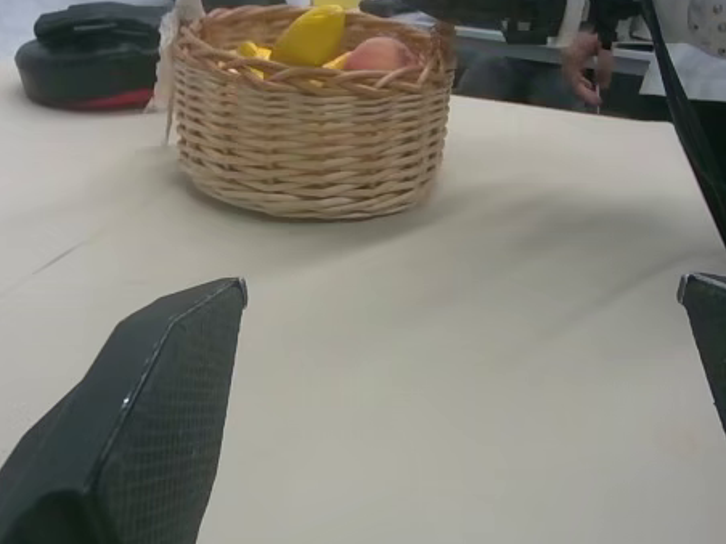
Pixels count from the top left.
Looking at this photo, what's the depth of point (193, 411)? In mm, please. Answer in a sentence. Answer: The range from the camera to point (193, 411) is 79 mm.
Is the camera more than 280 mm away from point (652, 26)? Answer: yes
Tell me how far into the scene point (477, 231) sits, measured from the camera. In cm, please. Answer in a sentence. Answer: The estimated depth of point (477, 231) from the camera is 41.2 cm.
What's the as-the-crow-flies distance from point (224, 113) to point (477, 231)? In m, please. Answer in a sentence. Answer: Measured point to point, point (224, 113) and point (477, 231) are 0.176 m apart.
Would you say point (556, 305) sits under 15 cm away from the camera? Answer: no
